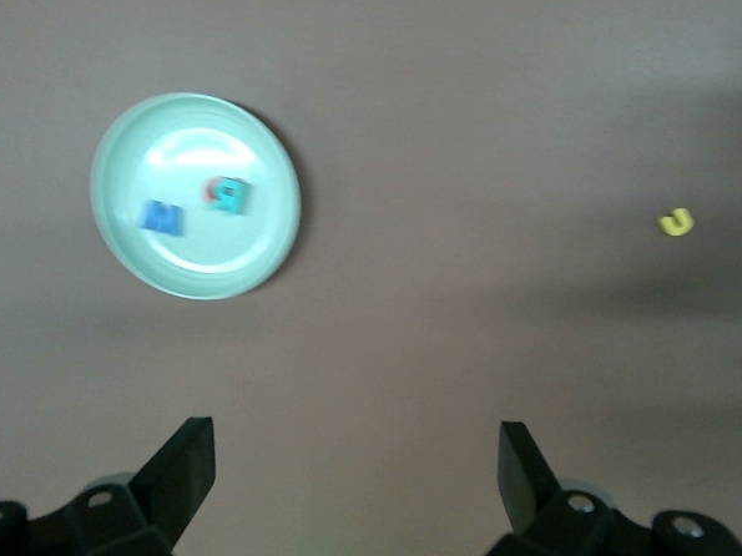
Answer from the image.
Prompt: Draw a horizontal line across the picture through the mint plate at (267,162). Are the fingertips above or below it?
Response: below

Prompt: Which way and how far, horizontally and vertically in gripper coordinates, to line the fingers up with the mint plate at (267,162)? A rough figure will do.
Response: 11 centimetres to the left and 13 centimetres up

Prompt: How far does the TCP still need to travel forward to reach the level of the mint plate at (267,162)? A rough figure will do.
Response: ~32 centimetres

